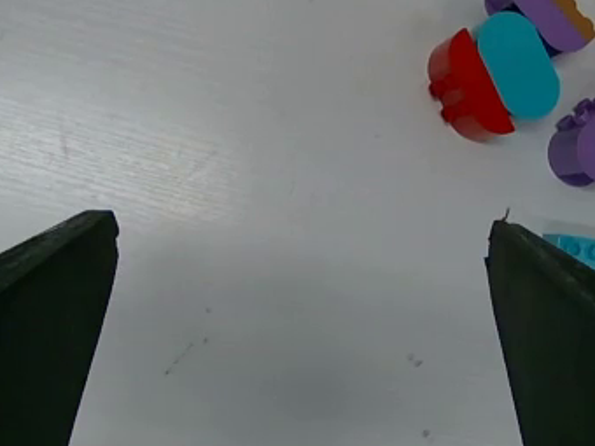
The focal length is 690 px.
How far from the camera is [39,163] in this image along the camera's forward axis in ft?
1.16

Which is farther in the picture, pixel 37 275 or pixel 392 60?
pixel 392 60

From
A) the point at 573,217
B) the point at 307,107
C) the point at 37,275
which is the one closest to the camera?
the point at 37,275

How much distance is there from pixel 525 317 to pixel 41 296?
8.2 centimetres

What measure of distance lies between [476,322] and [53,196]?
0.787ft

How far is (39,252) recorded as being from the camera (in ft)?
0.40

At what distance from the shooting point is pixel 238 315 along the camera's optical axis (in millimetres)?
371

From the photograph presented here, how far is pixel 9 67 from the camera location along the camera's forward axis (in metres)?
0.35

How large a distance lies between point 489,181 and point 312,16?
139 millimetres

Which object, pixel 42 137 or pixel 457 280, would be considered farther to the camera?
pixel 457 280

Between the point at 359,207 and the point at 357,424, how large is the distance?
117mm

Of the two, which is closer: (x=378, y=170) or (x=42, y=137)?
(x=42, y=137)

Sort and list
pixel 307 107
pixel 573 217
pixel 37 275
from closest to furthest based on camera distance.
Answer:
pixel 37 275, pixel 307 107, pixel 573 217

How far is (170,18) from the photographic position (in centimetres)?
36.5

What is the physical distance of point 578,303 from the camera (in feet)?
0.31

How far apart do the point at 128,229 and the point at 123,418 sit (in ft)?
0.31

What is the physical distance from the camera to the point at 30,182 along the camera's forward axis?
0.35m

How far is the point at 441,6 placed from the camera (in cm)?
39.2

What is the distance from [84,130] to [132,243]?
64 millimetres

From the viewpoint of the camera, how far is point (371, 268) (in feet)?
1.26

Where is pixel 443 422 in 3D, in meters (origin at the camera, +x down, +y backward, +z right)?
(0.110, -0.390, 0.081)

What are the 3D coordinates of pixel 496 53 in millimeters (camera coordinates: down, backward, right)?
(-92, -364, 108)

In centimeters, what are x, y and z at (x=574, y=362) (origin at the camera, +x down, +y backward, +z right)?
(2.0, -9.7, 3.9)
